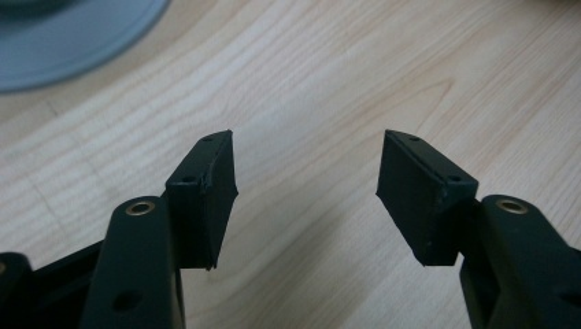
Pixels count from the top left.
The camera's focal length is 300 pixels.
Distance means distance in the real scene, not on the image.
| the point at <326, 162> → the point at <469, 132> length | 3 in |
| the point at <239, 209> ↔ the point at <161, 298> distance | 3 in |
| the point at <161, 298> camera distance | 2 in |
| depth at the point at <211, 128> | 6 in |
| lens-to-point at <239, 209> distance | 5 in |
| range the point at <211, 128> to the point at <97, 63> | 3 in |
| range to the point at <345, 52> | 6 in |
